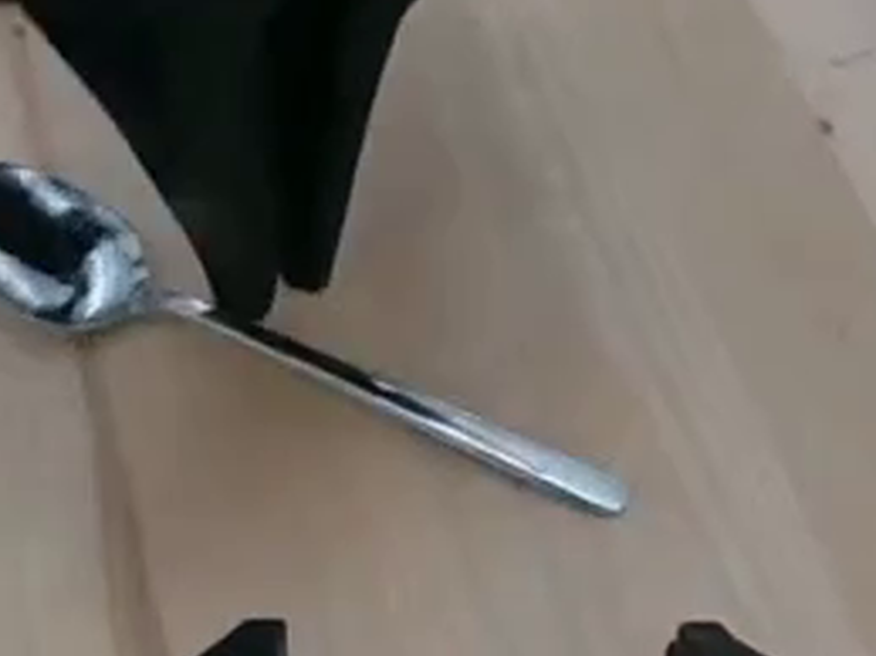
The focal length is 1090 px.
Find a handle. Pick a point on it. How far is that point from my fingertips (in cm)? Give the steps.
Where the fingertips would meet: at (484, 654), depth ≈ 10.9 cm
Handle: at (556, 475), depth ≈ 23.9 cm
Forward = object depth - fingertip depth = 23.9 - 10.9 = 13.0 cm
Right of the fingertips ≈ 2.8 cm
Down from the fingertips ≈ -1.7 cm
Straight-line distance = √(forward² + right² + down²) = √(13.0² + 2.8² + (-1.7)²) = 13.4 cm
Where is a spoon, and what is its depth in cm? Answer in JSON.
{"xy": [38, 241], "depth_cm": 25.2}
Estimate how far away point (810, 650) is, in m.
0.23
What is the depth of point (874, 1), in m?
0.29
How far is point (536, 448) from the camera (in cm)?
24.3
